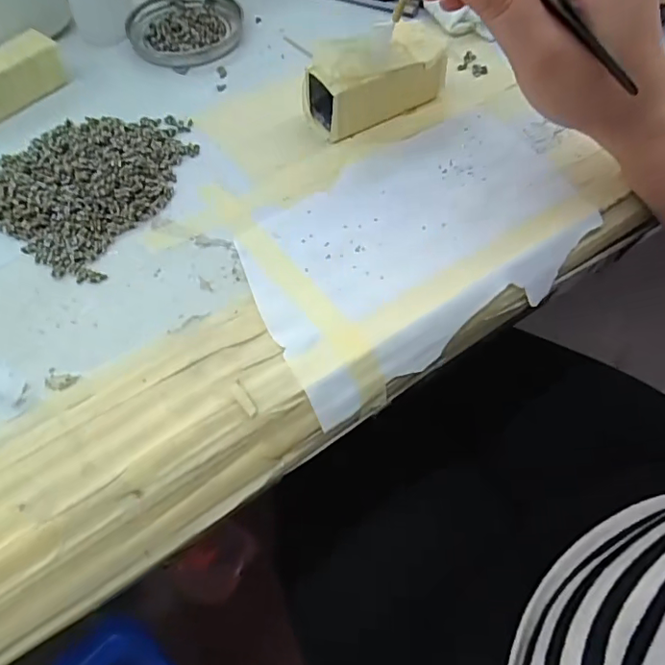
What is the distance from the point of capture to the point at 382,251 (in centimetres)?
27.6

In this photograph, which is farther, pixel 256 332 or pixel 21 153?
pixel 21 153

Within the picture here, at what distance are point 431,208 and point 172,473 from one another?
18.5 cm

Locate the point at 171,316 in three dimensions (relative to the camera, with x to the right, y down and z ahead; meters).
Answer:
(-0.076, -0.007, 0.253)

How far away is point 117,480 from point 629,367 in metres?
1.171

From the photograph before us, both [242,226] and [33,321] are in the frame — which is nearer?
[33,321]

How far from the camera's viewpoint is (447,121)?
0.331m

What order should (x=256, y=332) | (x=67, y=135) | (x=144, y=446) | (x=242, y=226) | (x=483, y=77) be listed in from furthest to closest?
(x=483, y=77)
(x=67, y=135)
(x=242, y=226)
(x=256, y=332)
(x=144, y=446)

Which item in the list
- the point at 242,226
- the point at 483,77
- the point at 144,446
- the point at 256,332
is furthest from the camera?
the point at 483,77

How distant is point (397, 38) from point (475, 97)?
7.0cm

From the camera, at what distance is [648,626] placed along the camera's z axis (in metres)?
0.230

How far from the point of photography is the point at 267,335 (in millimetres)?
245

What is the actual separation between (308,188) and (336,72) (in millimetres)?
63

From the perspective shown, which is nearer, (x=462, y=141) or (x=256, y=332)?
(x=256, y=332)

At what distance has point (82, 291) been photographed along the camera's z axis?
26.0cm

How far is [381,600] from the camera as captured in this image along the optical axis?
0.354 meters

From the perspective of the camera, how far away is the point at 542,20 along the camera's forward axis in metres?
0.221

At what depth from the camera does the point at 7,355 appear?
0.241 m

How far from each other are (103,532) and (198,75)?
28.9 cm

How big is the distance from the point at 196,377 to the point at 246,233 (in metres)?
0.089

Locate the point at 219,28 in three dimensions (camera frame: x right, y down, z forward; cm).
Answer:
(-7.8, -20.9, 37.7)

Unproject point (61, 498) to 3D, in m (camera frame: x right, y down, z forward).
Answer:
(-0.104, 0.063, 0.201)

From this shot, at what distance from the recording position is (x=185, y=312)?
254mm
